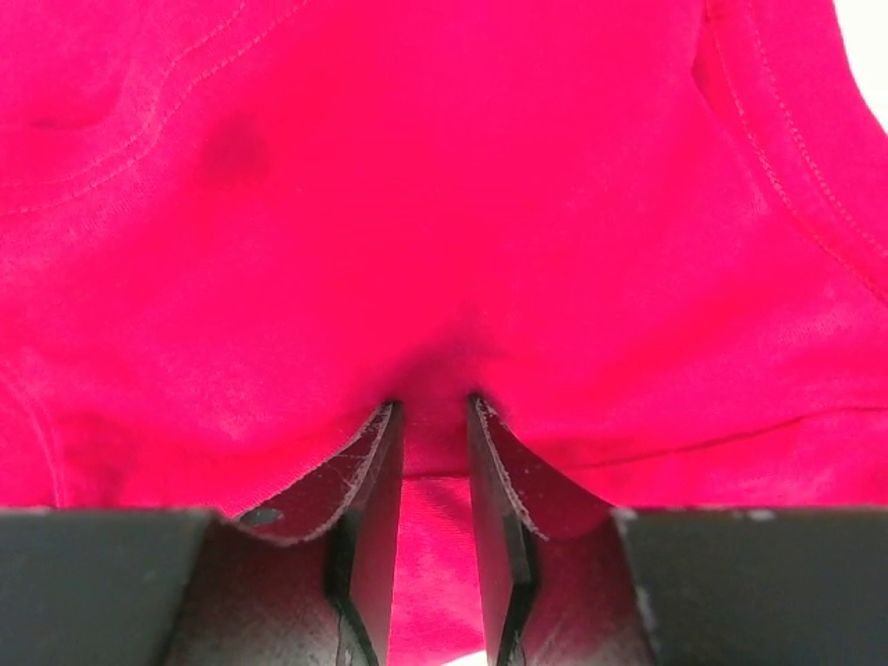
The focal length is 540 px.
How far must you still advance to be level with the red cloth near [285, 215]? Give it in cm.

Approx. 3.3 centimetres.

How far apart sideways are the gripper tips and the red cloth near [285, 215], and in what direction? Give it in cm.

Approximately 3.8 centimetres left.

